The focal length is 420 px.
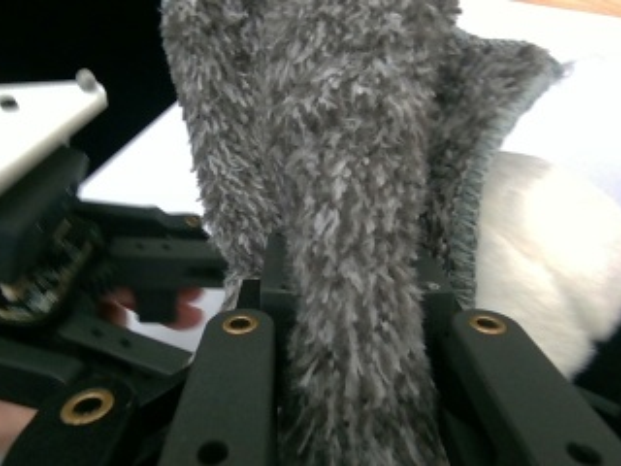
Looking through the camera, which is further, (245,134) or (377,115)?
(245,134)

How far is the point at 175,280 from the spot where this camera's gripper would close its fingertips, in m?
0.086

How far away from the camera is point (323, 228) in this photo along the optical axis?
0.237ft

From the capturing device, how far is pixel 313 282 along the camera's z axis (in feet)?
0.241

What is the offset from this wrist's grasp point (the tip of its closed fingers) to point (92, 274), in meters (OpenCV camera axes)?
(-0.086, 0.009, 0.038)

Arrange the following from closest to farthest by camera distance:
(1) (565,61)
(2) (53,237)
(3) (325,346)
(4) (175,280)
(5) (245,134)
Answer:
1. (3) (325,346)
2. (5) (245,134)
3. (2) (53,237)
4. (4) (175,280)
5. (1) (565,61)

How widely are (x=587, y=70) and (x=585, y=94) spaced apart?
2.2cm

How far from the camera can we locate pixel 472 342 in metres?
0.068

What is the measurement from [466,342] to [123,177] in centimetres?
39.6

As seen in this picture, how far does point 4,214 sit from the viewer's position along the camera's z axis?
10.7 centimetres

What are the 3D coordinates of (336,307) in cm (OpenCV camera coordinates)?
(0.4, 1.2, 7.1)

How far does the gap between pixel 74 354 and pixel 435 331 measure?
0.109m

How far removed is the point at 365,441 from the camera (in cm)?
6.8

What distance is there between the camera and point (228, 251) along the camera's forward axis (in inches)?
4.17

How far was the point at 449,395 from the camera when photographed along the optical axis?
0.072m

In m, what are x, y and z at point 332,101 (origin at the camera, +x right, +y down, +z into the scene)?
(0.004, -0.023, 0.073)

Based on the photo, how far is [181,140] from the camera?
39.8 cm

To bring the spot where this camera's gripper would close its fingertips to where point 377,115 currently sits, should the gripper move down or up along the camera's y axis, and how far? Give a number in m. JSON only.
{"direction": "up", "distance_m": 0.026}

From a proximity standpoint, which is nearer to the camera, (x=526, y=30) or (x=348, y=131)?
(x=348, y=131)

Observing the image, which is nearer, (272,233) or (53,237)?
(272,233)

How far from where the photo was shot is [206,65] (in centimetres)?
9.7

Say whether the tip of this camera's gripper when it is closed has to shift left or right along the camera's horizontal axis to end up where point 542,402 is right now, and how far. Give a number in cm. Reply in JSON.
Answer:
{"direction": "right", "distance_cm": 2.3}

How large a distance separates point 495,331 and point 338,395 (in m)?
0.028

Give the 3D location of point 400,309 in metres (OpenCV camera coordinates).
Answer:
(0.015, 0.013, 0.071)

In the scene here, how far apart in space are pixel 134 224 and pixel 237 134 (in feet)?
0.295

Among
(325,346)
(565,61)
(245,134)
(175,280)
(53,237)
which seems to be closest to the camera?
(325,346)
